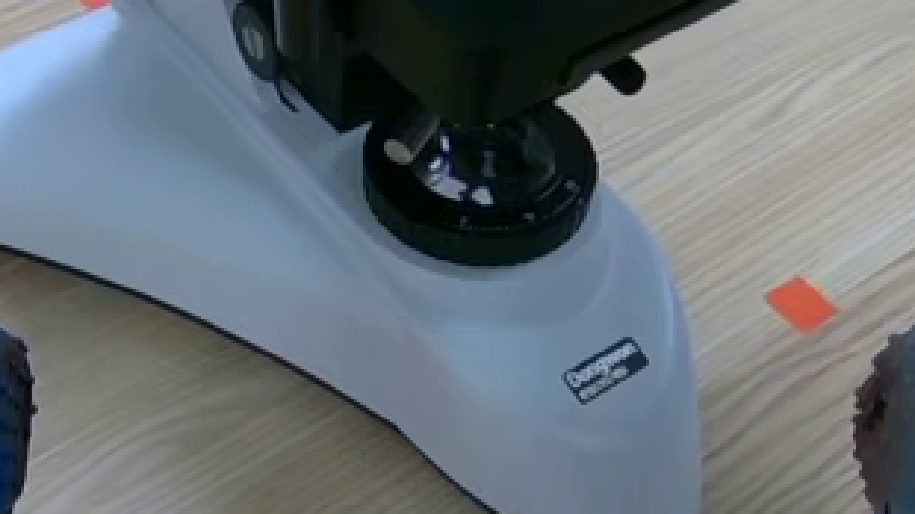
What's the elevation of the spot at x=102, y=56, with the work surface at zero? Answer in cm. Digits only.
6.4
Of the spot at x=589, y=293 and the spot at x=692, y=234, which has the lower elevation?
spot at x=692, y=234
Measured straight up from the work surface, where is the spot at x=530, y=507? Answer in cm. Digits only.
3.0
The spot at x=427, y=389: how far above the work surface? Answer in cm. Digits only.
4.8
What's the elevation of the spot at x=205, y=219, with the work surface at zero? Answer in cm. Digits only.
5.1
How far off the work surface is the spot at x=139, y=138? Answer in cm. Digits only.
5.8
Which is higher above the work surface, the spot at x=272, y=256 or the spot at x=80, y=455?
spot at x=272, y=256
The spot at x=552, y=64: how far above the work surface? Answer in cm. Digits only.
17.7
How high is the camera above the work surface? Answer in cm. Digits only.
30.3
